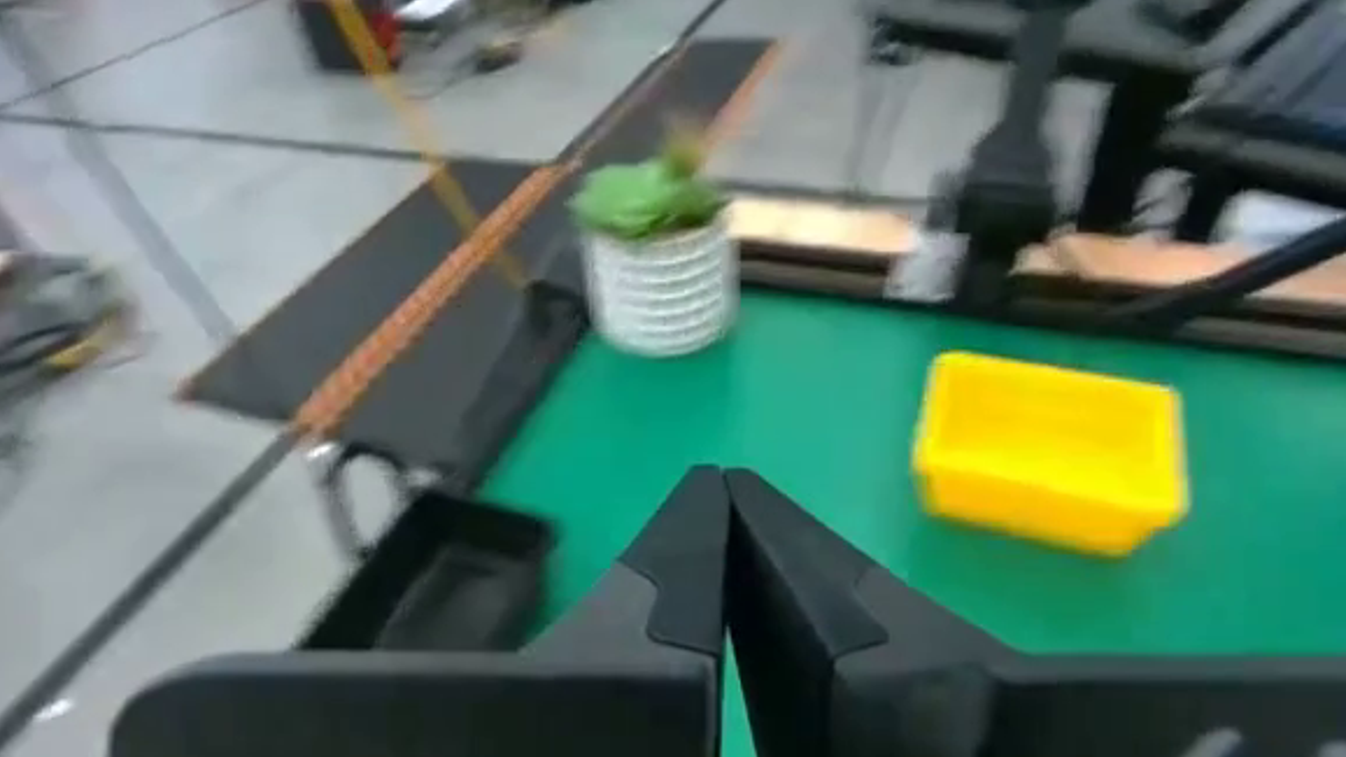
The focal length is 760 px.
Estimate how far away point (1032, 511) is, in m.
0.498
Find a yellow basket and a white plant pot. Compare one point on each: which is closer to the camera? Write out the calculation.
Yellow basket: at (1049, 448), depth ≈ 57.3 cm
White plant pot: at (660, 278), depth ≈ 65.3 cm
Compare the depths: 57.3 < 65.3
Closer: yellow basket
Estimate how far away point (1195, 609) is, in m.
0.478
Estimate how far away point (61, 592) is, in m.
1.682
